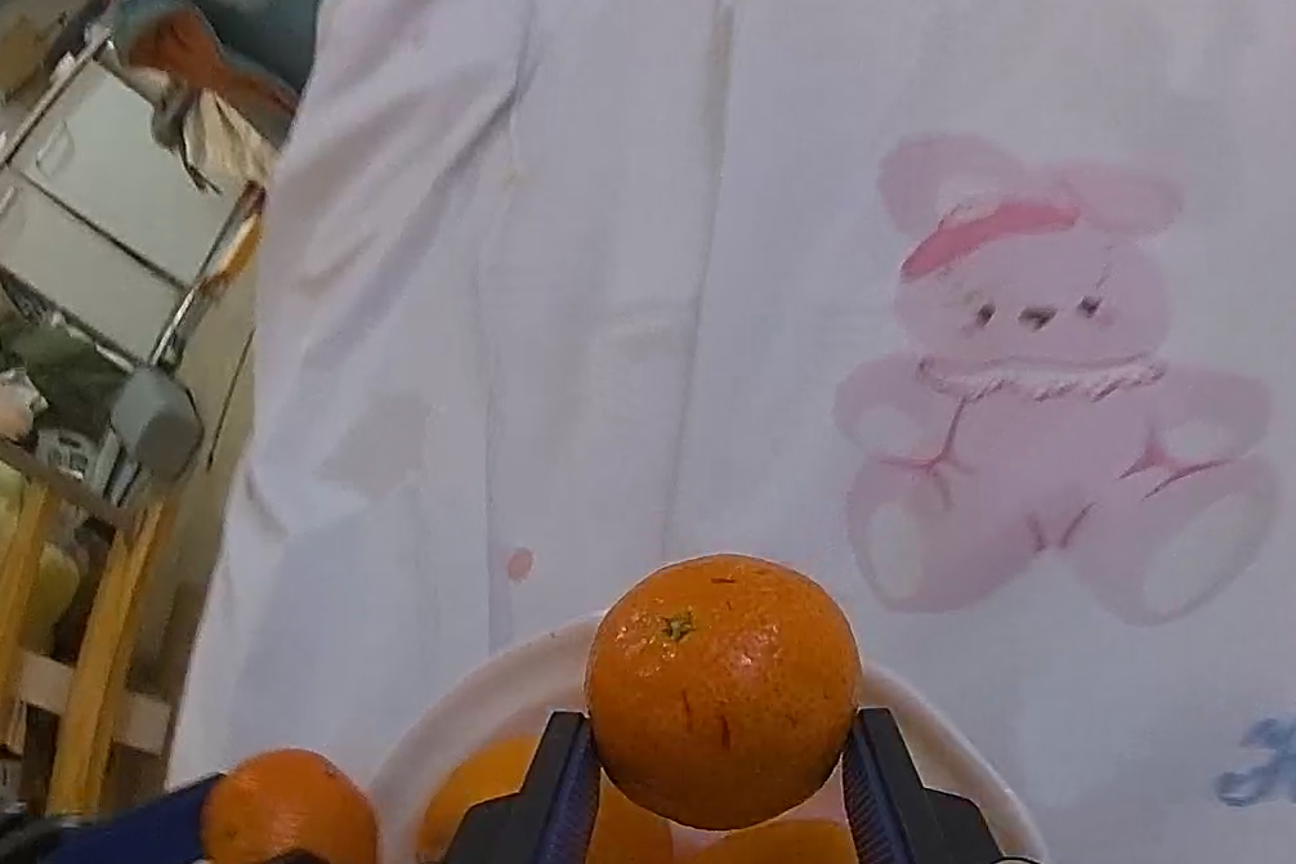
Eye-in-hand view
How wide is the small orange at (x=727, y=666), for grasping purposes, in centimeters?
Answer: 3.9 cm
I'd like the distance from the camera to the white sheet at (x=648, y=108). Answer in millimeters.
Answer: The depth is 288 mm.
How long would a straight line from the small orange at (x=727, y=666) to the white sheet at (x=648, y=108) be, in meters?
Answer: My estimate is 0.264 m.
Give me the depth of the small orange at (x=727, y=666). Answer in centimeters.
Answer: 10.7 cm from the camera.
